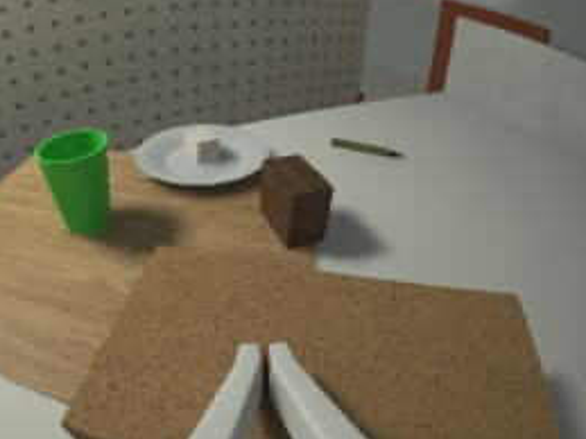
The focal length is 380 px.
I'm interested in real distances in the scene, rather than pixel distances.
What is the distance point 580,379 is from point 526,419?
0.648 feet

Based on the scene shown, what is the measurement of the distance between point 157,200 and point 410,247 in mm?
298

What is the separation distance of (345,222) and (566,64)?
741 millimetres

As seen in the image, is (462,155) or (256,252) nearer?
(256,252)

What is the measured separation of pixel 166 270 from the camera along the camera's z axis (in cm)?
22.5

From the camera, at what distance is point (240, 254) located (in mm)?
372

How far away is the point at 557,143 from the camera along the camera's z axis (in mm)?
779

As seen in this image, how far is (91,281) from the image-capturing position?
31.5 centimetres

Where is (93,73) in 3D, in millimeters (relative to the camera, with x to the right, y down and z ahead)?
(-440, -333, 729)

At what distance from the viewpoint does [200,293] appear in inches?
8.44

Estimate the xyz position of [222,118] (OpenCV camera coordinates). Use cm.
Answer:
(-19.1, -28.1, 101.9)

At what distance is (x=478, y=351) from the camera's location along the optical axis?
0.649ft

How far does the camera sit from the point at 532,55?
2.470 feet

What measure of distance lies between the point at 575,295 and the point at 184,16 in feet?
3.037

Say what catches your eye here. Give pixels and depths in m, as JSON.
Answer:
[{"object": "block", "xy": [295, 200], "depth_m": 0.351}, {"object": "plate", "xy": [182, 164], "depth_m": 0.498}, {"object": "marker", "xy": [360, 148], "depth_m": 0.586}, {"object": "cup", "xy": [78, 179], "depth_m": 0.319}, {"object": "box", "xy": [367, 351], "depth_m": 0.194}]

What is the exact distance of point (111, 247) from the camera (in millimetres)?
356

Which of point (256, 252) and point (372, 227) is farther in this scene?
point (372, 227)
